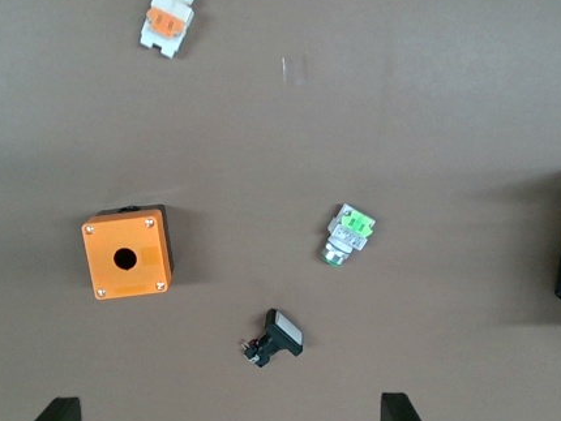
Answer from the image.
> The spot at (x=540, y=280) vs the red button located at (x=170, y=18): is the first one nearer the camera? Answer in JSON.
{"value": false}
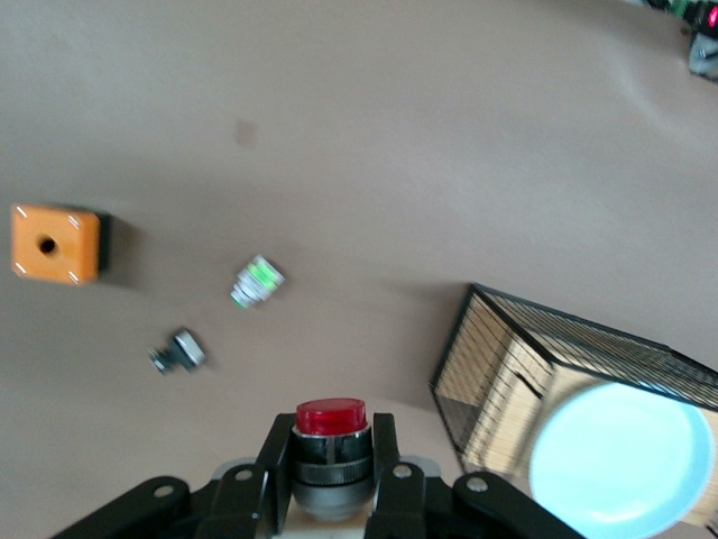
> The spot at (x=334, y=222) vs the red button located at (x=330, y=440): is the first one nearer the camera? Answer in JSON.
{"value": false}
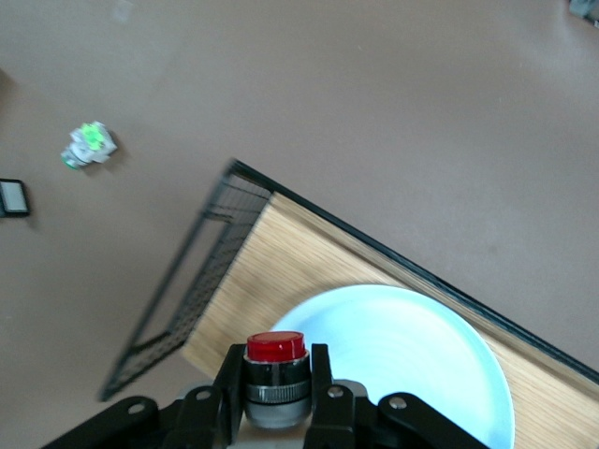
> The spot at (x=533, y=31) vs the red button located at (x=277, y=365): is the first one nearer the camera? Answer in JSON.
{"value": false}
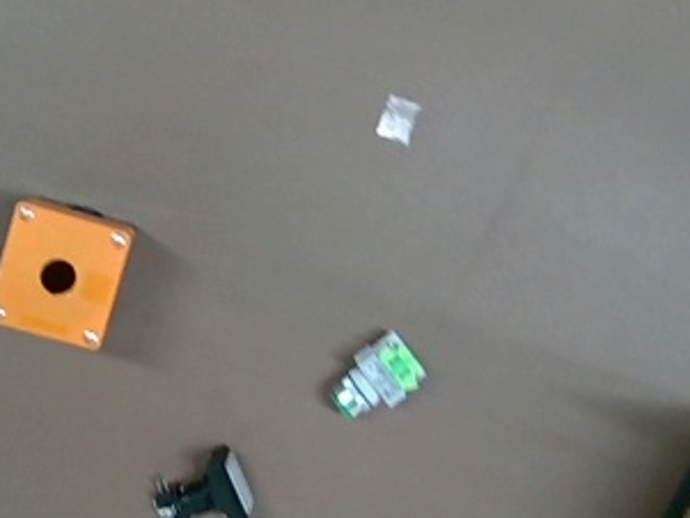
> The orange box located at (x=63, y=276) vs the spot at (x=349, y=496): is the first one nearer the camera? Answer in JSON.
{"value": true}
